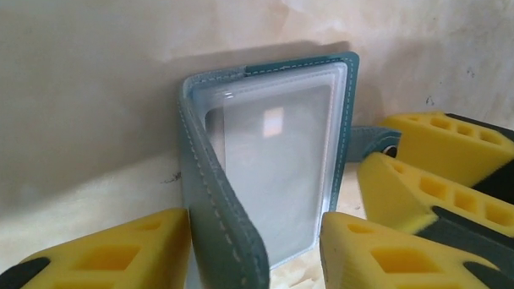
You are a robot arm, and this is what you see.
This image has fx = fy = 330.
Report the distance the grey card at (276,161) lies ahead of the fingertips along the gripper's heading. Measure in m. Answer in JSON. -> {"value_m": 0.05}
how much to nudge the hand left or right for the grey card at (276,161)
Measure in m. Answer in JSON. Positive means right. -> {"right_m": 0.01}
fingers to the raised teal cover at (229,237) how far
Measure in m. Answer in JSON. -> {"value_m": 0.03}
